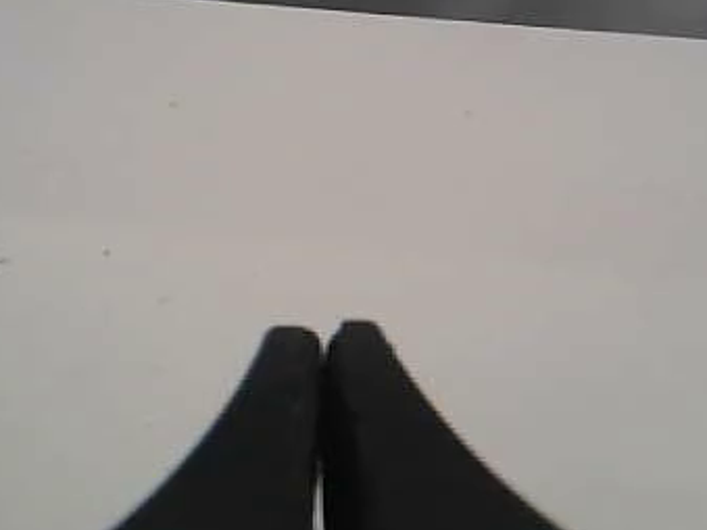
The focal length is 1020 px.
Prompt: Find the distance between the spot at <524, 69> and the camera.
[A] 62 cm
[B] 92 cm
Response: [A]

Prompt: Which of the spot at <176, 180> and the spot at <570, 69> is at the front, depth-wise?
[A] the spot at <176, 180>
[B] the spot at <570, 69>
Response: [A]

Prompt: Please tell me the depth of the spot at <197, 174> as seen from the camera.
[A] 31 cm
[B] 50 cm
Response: [B]

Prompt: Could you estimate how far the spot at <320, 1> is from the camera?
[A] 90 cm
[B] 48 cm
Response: [A]

